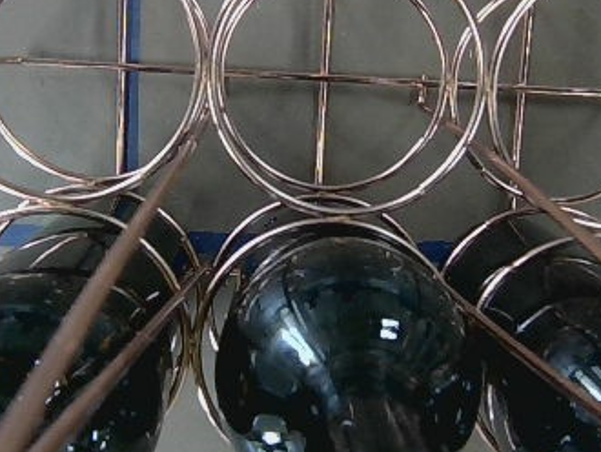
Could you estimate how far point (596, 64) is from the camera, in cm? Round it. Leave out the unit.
37
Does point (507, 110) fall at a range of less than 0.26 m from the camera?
no
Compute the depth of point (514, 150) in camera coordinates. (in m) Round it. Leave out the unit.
0.38
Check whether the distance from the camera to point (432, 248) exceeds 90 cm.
no
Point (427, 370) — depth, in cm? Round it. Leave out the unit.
20
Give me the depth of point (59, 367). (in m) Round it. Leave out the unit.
0.21
